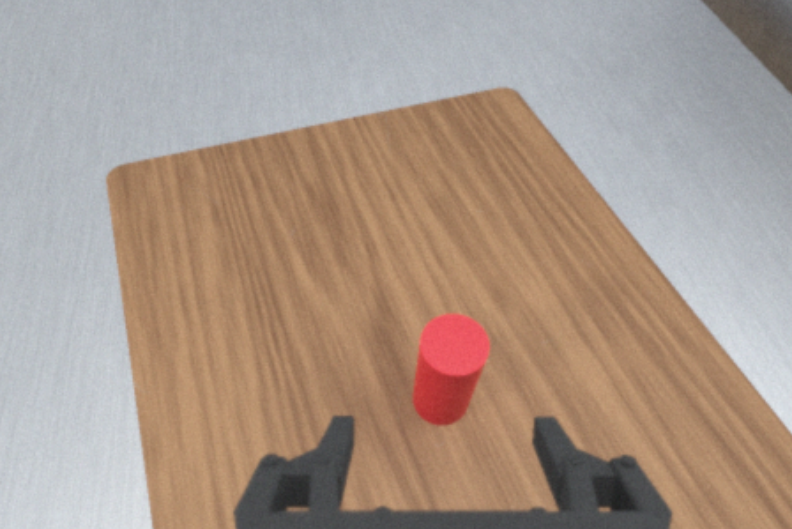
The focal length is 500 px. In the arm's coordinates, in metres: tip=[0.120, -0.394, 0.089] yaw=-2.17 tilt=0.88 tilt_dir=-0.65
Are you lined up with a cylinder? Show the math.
Cylinder: pixel (448, 367)
Spot straight below the gripper: (420, 504)
Gap right in the picture ≈ 0.010 m
Gap up in the picture ≈ 0.051 m
Picture right, in the arm's axes = (cos(yaw), sin(yaw)) = (cos(-2.17), sin(-2.17)) = (-0.564, -0.826)
Picture up, in the arm's axes = (-sin(yaw), cos(yaw)) = (0.826, -0.564)
Move = gap right * picture right + gap up * picture up = 0.010 * (-0.564, -0.826) + 0.051 * (0.826, -0.564) = (0.036, -0.037) m
Goal = tip + move = (0.120, -0.394) + (0.036, -0.037) = (0.156, -0.431) m
Length of the move = sqrt(0.036^2 + (-0.037)^2) = 0.052 m
Lined up (within 0.02 m)? 0.052 >= 0.02, so no
